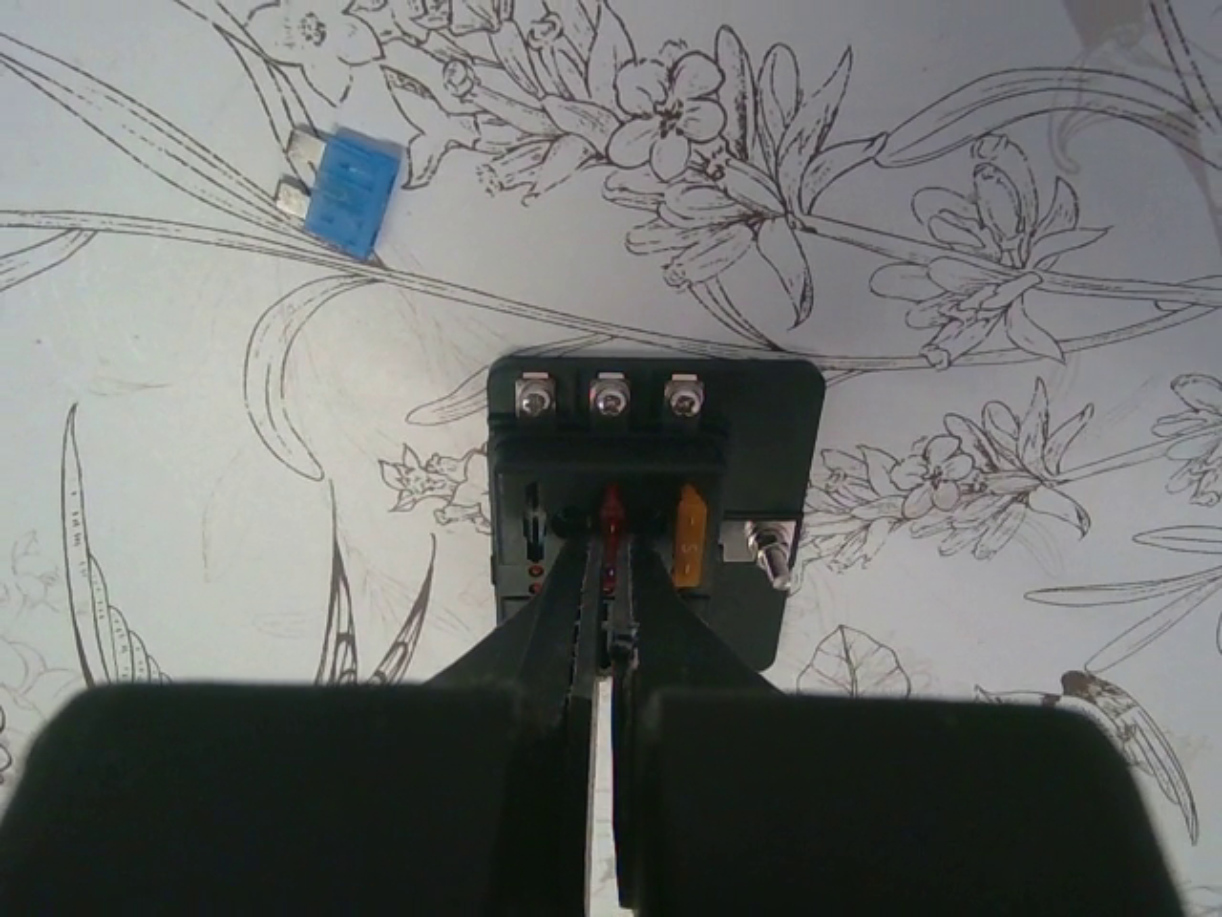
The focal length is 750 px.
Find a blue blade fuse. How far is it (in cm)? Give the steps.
Position in the image: (340, 209)
Opposite edges: (318, 237), (352, 133)
Size in the image = sqrt((352 - 318)^2 + (237 - 133)^2) = 109 px
Physical size ≈ 2.0 cm
Distance from the camera = focal length * physical size / size in the image = 750 * 2.0 / 109 = 13.8 cm
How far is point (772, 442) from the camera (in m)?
0.17
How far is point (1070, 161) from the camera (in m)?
0.14
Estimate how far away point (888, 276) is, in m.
0.15
